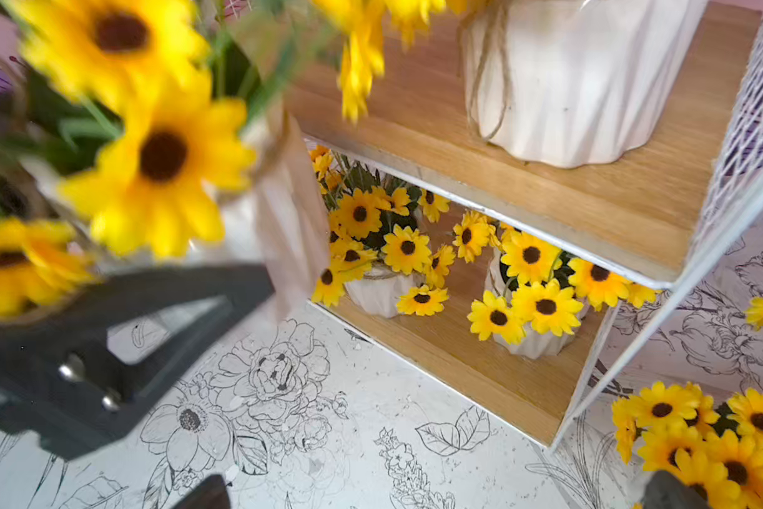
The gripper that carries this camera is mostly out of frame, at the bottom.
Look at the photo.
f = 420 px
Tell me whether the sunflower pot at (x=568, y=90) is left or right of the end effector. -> Right
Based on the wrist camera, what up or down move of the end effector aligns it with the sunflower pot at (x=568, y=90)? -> Up: 71 mm
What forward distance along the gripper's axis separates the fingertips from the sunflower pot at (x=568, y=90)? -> 96 mm
